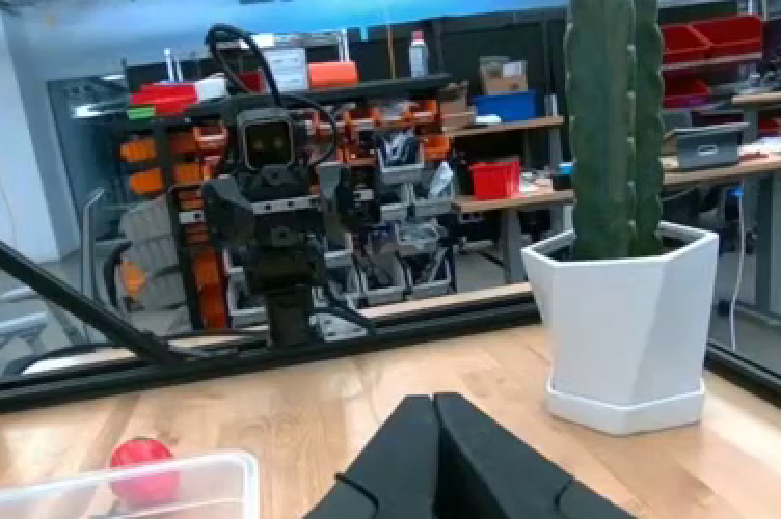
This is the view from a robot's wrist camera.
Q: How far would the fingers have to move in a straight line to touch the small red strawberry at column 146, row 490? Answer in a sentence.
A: From the end effector fingertips to the small red strawberry at column 146, row 490 it is 326 mm.
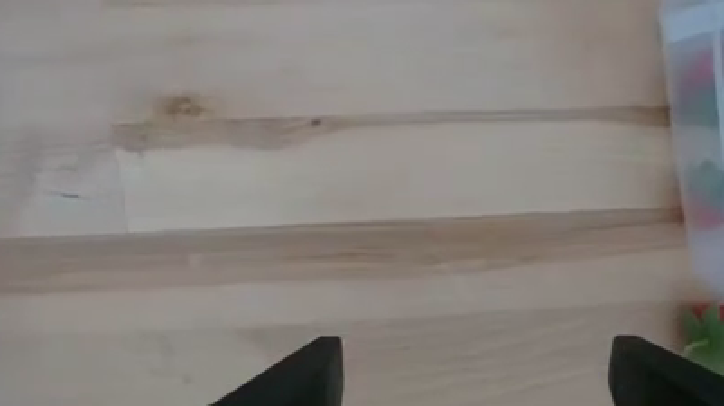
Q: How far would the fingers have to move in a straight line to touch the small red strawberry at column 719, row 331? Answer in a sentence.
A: From the end effector fingertips to the small red strawberry at column 719, row 331 it is 202 mm.
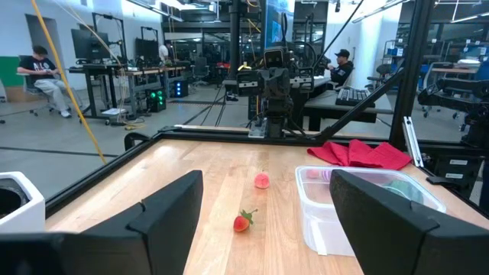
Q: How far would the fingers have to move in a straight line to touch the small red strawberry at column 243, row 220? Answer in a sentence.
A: From the end effector fingertips to the small red strawberry at column 243, row 220 it is 294 mm.
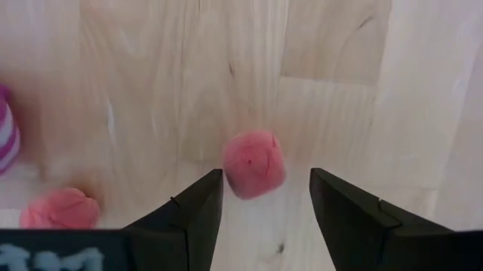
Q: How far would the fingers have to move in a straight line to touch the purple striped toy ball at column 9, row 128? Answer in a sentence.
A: From the end effector fingertips to the purple striped toy ball at column 9, row 128 it is 107 mm.
